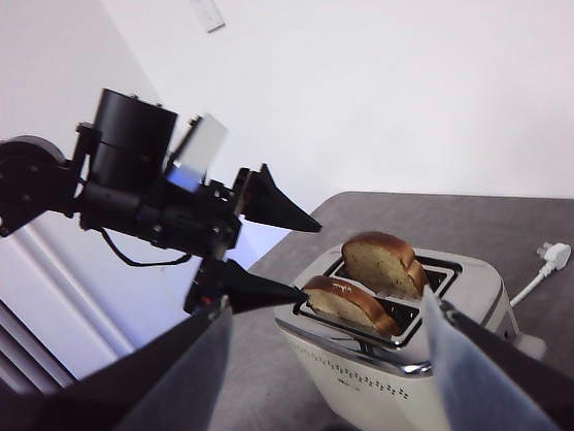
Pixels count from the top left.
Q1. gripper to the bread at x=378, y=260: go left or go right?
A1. right

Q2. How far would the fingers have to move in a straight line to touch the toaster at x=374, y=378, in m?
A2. 0.329

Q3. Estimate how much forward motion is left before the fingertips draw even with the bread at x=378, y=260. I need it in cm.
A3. 34.1

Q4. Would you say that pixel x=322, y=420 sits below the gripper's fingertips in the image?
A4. yes

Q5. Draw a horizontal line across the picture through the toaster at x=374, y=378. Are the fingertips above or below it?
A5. above

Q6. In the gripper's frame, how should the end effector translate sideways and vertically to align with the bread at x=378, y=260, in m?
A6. right by 0.053, then down by 0.155

